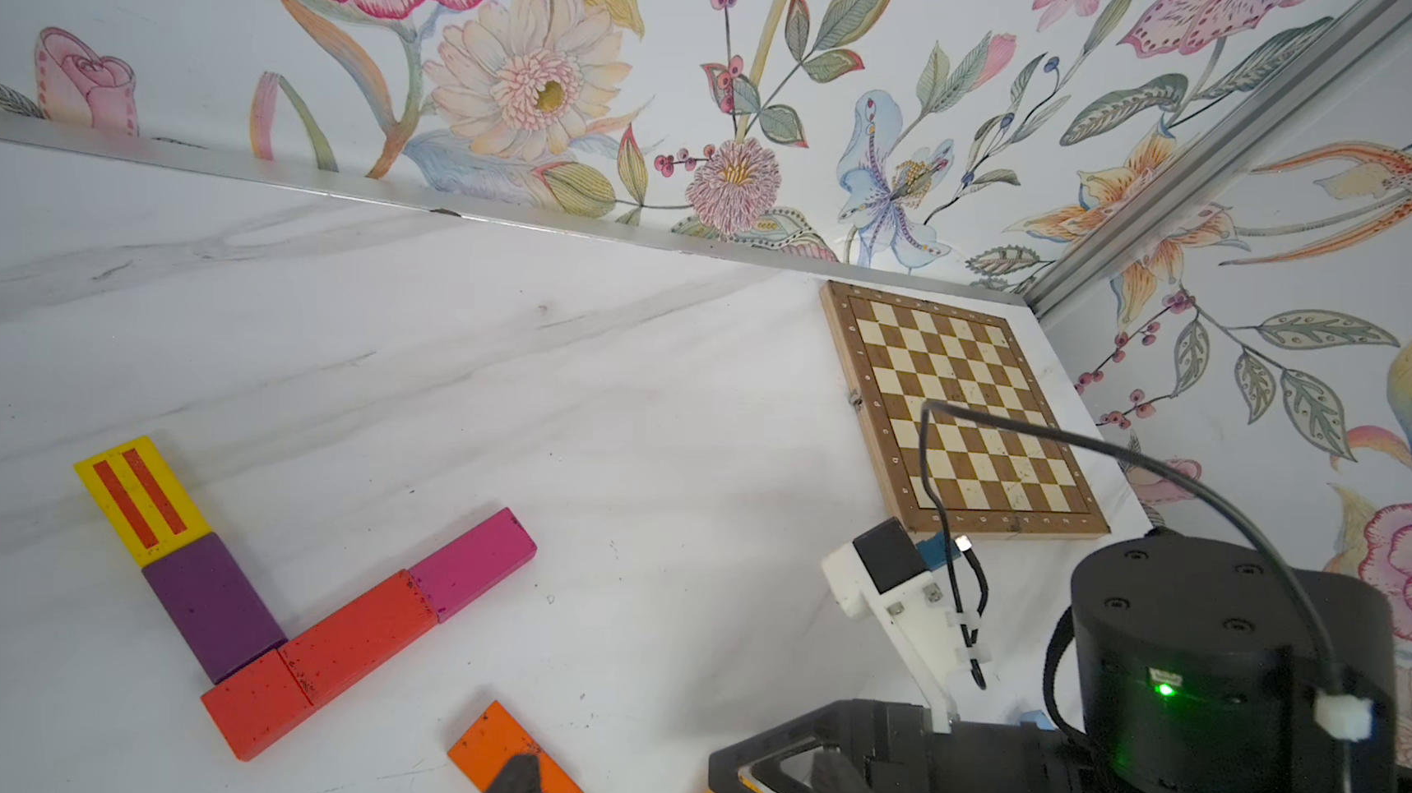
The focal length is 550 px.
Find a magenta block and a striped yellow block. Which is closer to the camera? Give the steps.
Magenta block: at (474, 558), depth ≈ 29.1 cm
Striped yellow block: at (141, 497), depth ≈ 25.1 cm
Depths: 25.1 < 29.1
Answer: striped yellow block
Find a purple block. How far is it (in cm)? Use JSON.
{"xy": [210, 602], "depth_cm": 24.3}
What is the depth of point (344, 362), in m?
0.329
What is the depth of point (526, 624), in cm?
30.0
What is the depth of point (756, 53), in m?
0.420
